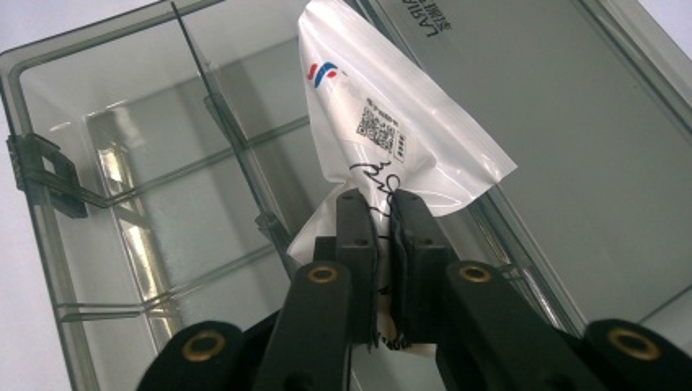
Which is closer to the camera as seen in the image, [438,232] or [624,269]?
[438,232]

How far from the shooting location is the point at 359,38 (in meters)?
0.08

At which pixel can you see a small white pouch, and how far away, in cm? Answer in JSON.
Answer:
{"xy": [384, 132], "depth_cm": 8.3}

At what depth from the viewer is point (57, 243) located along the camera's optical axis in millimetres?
147

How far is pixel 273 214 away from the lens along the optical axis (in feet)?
0.50

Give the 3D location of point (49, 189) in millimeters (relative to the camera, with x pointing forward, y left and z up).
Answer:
(124, 104, 2)

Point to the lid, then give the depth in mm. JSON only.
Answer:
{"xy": [562, 137], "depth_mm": 166}

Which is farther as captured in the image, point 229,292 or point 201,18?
point 201,18

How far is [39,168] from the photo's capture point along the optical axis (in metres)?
0.12

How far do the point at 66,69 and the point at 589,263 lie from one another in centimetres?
24.6

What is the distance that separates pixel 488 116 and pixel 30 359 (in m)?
0.22

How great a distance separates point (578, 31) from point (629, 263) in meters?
0.12

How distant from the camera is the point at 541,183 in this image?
6.25 inches

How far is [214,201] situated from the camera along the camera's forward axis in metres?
0.15

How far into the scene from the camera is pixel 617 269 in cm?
14.9

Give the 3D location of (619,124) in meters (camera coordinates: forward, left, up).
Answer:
(0.169, -0.131, 0.034)

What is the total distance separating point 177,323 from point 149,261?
0.03m

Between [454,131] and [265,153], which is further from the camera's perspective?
[265,153]

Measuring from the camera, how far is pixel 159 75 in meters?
0.17
